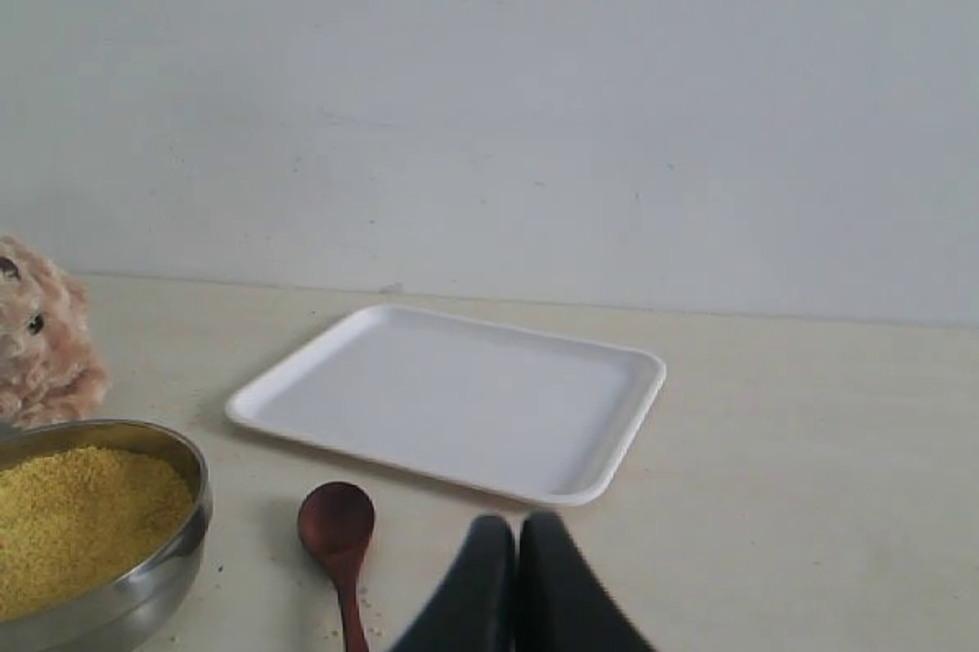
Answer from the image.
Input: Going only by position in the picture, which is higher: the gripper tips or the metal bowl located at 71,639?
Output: The gripper tips.
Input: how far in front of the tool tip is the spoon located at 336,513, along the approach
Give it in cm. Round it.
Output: 27 cm.
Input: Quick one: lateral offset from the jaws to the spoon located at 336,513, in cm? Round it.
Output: 9 cm to the left.
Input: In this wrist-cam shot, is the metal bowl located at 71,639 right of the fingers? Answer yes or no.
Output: No.
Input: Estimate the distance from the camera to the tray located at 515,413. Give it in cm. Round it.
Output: 53 cm.
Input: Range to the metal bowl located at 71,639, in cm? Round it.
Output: 31 cm.
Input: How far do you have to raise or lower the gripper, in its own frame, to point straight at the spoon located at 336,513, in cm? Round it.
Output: 16 cm down.
